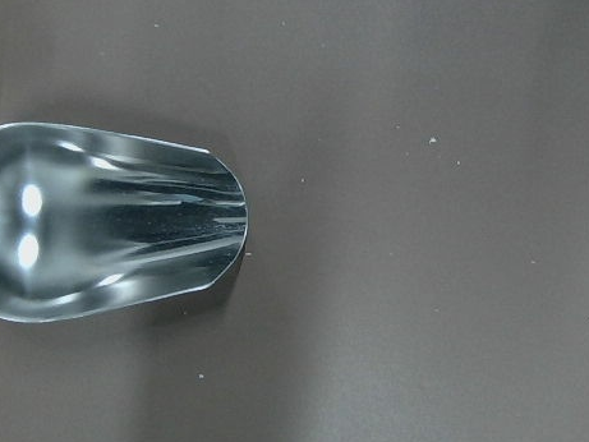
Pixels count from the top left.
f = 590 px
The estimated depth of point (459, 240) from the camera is 301 millimeters.
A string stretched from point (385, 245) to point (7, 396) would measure 231 millimeters.
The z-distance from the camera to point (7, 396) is 350 millimeters.
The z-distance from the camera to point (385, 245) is 308 millimeters.
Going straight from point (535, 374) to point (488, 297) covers 47 millimeters.
